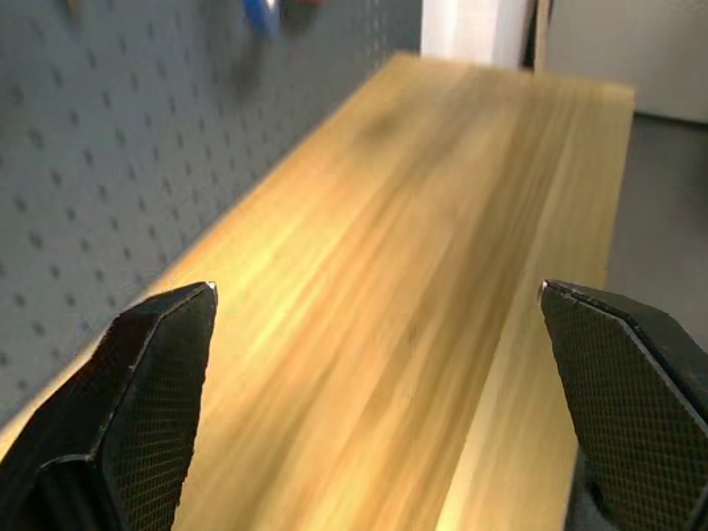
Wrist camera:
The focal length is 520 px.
Q1. Ranking the surface at <197, 132> and the surface at <58, 341> by distance from the camera, which comes out farther?
A1. The surface at <197, 132> lies farther out.

Q2. Is the surface at <602, 185> farther from the camera than the surface at <27, 283>, or is it the other way around?
A2. I'd go with the surface at <602, 185>.

Q3. I'm trying to tell which is farther from the camera, the surface at <256, 289> or the surface at <19, 73>.
A3. It's the surface at <256, 289>.

Q4. distance camera the surface at <390, 318>
A4. Close to 35.3 cm.

Q5. How far does the surface at <256, 289> sit from the surface at <602, 185>?
A5. Roughly 32.2 cm in a straight line.

Q6. How far are the surface at <390, 318> and the surface at <19, 73> from each other?
A6. The distance is about 25.4 cm.

